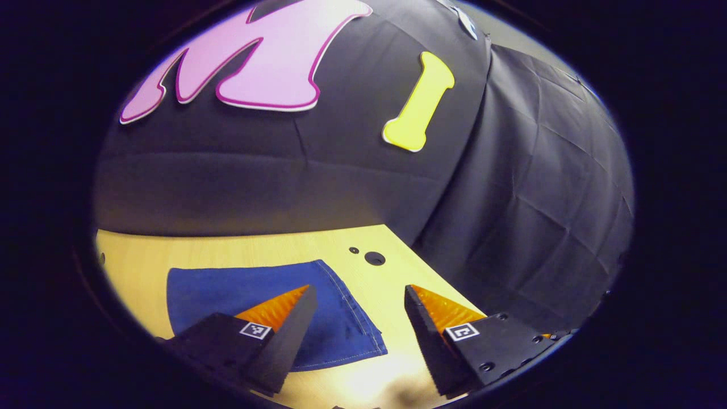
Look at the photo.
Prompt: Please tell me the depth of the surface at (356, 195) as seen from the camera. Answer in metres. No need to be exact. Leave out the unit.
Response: 0.42

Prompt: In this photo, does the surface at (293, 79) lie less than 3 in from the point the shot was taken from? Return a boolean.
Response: False

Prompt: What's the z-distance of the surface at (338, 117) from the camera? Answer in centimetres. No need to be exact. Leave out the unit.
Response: 26

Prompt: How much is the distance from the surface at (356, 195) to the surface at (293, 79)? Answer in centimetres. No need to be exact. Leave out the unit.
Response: 30

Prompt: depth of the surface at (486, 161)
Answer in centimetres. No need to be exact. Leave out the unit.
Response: 47

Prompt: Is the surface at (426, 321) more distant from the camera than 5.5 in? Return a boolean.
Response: False

